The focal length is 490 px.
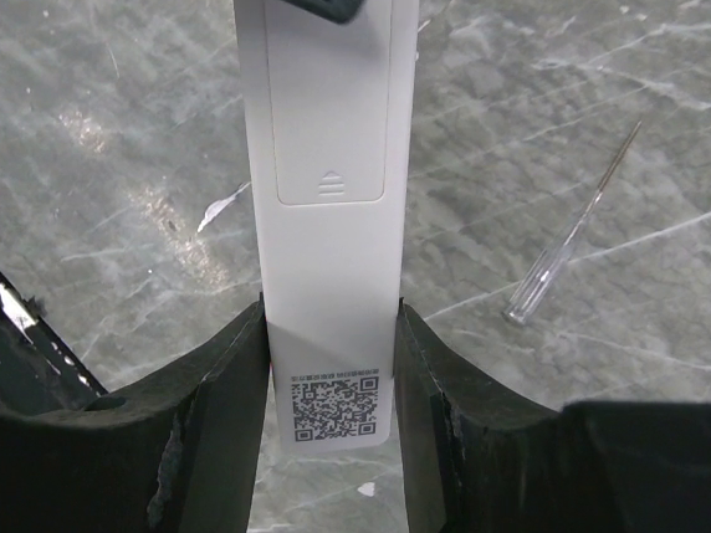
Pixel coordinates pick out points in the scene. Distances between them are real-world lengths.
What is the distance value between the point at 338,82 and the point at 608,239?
0.751 feet

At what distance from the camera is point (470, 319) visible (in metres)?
0.274

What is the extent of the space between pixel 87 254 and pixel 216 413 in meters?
0.230

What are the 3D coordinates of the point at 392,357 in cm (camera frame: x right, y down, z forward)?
(1.0, 2.5, 13.9)

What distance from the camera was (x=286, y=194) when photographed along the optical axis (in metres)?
0.108

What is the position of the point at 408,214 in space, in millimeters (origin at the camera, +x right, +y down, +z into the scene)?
(29, -29, 272)

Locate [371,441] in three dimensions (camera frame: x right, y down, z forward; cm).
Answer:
(0.5, 5.6, 15.6)

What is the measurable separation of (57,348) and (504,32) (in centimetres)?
30.8

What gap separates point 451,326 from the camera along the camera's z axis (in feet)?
0.900

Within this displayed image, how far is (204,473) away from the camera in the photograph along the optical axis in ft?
0.250

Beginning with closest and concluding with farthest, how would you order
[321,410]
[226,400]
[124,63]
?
[226,400], [321,410], [124,63]

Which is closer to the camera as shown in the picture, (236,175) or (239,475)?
(239,475)

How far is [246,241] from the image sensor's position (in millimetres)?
272

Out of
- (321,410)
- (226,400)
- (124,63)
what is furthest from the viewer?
(124,63)

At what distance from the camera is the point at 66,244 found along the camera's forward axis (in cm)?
27.2

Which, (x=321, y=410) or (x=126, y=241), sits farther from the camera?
(x=126, y=241)

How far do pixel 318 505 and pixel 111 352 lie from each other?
14.5 centimetres

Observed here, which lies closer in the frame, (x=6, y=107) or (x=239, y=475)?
(x=239, y=475)

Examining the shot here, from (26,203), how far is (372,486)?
25.3 cm

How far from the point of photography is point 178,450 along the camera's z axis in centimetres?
6.5

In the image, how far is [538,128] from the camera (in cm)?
27.1

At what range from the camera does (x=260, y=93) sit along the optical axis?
0.097 metres

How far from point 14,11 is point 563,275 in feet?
1.129
